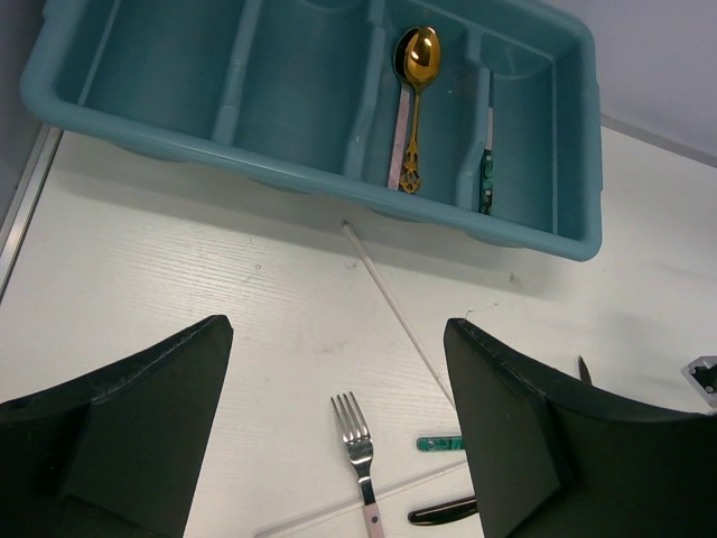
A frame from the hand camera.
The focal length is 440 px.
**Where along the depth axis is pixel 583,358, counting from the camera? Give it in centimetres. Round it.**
The camera is 51 centimetres from pixel 583,358.

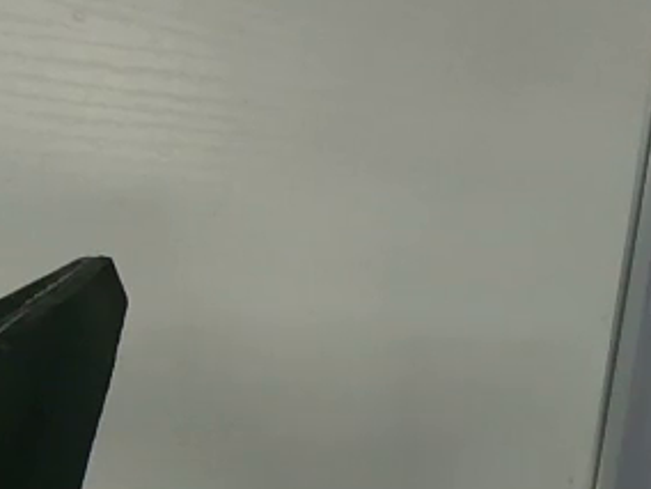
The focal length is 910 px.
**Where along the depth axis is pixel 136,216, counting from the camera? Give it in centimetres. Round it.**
The camera is 27 centimetres from pixel 136,216.

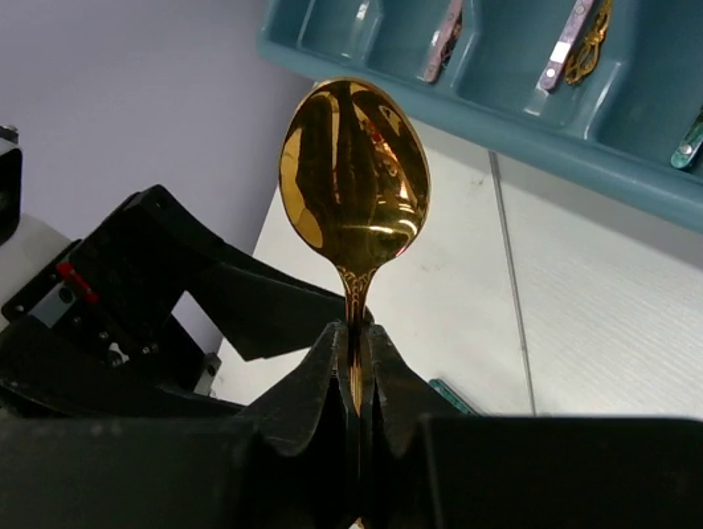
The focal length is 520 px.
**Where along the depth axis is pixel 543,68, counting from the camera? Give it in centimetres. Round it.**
The camera is 39 centimetres from pixel 543,68.

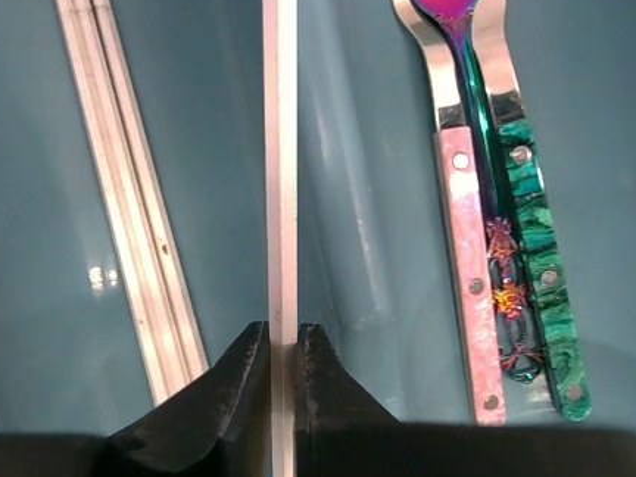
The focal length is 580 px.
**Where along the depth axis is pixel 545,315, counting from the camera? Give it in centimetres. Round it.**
The camera is 21 centimetres from pixel 545,315.

